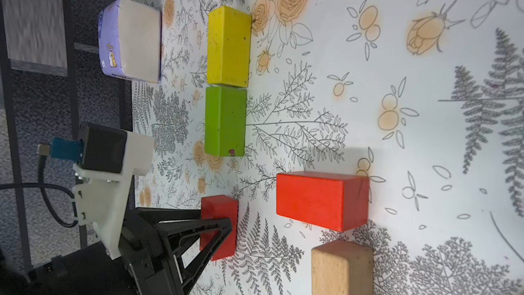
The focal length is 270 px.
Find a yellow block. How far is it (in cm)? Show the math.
Location: (227, 22)
Edge pixels: (208, 45), (249, 47)
Span in pixels = sqrt((249 - 208)**2 + (47 - 45)**2) = 41 px
Real span ~ 3.8 cm
Depth = focal length * real span / span in pixels = 270 * 3.8 / 41 = 25.0 cm
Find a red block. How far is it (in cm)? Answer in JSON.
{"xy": [323, 199], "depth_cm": 17.0}
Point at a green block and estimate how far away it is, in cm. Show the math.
Location: (225, 100)
Edge pixels: (205, 121), (245, 121)
Span in pixels = 245 - 205 = 40 px
Real span ~ 3.9 cm
Depth = focal length * real span / span in pixels = 270 * 3.9 / 40 = 26.3 cm
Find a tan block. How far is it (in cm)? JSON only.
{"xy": [342, 260], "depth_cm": 16.3}
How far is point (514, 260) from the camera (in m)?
0.126
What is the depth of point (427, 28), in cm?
14.6
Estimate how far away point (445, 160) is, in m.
0.144
